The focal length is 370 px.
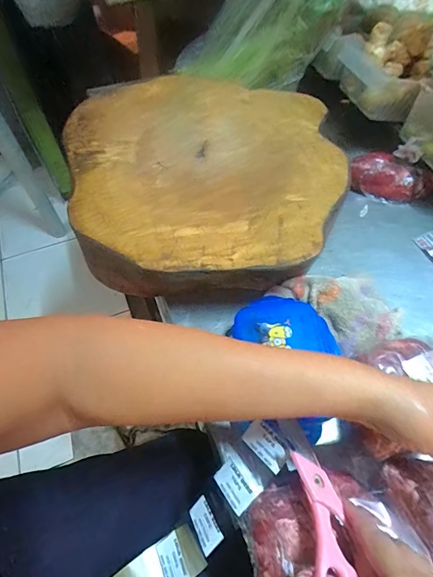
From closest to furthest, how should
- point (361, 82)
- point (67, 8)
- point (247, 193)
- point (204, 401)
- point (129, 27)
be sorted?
point (204, 401) → point (247, 193) → point (361, 82) → point (67, 8) → point (129, 27)

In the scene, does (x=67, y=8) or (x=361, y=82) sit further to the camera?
(x=67, y=8)

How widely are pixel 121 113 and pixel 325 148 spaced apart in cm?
31.4

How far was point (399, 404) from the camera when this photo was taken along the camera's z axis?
0.264m

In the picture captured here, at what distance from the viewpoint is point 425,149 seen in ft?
1.826

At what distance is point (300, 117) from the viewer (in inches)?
22.45

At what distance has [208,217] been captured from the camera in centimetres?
45.3

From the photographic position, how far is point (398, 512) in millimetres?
337

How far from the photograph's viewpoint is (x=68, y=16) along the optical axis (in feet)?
3.714

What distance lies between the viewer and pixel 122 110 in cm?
58.1

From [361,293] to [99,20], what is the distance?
1323 mm

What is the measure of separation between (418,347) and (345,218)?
25.0 centimetres

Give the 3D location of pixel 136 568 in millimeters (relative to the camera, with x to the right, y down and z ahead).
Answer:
(-82, 287, 382)

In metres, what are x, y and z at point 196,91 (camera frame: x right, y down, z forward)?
(-0.033, -0.328, 0.620)

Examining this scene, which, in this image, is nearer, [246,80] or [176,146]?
[176,146]

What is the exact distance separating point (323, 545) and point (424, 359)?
21.9 cm

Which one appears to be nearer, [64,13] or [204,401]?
[204,401]

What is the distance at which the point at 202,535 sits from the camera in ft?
1.203

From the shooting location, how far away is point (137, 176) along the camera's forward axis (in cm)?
49.4

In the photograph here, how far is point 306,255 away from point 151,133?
30.9 centimetres

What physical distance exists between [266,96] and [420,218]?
12.32 inches

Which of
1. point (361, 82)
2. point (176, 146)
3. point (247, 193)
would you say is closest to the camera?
point (247, 193)

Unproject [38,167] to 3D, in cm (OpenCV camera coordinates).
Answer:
(-77.0, -52.4, 161.1)
